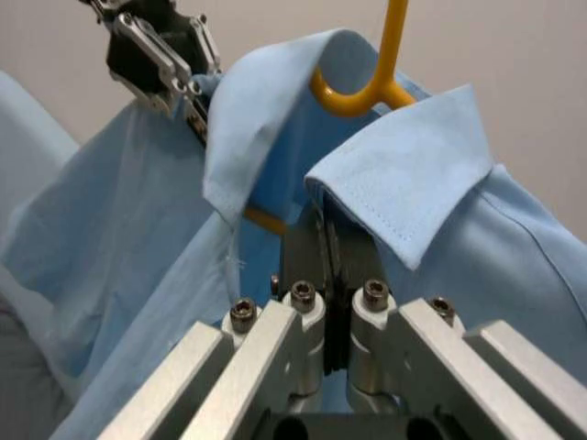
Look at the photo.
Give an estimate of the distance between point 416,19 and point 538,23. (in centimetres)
23.5 centimetres

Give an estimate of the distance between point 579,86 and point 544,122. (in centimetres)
7.4 centimetres

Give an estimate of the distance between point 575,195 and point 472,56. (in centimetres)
28.7 centimetres

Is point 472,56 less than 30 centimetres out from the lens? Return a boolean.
false

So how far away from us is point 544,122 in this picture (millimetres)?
587 millimetres

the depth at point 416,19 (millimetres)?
672 millimetres

